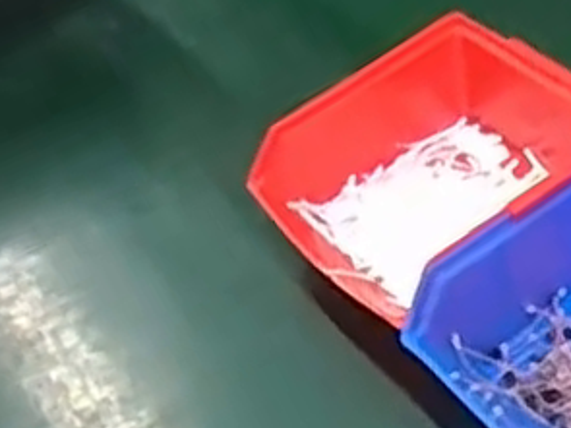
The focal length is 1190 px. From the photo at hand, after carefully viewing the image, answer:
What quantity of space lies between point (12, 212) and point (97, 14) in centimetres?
15.4

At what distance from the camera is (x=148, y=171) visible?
0.649 metres

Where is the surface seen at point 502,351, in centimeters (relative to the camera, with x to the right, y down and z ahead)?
(9.0, 5.7, 49.1)

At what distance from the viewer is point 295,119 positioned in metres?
0.537

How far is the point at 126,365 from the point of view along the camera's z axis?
0.532 meters

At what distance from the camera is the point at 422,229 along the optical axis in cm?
55.0

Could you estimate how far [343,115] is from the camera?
55.1 centimetres

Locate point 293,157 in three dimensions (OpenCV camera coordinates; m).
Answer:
(0.004, -0.026, 0.546)

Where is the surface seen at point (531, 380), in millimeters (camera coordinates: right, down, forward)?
(101, 68, 482)

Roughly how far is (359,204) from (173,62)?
207 millimetres

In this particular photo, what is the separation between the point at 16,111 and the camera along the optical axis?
70.0cm

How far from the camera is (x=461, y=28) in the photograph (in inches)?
22.15

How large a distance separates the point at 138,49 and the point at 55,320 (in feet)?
0.733

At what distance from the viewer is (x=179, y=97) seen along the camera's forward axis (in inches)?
27.25

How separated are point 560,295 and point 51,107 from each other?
0.331 meters

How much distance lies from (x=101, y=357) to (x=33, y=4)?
0.290m

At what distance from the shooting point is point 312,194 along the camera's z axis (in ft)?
1.849
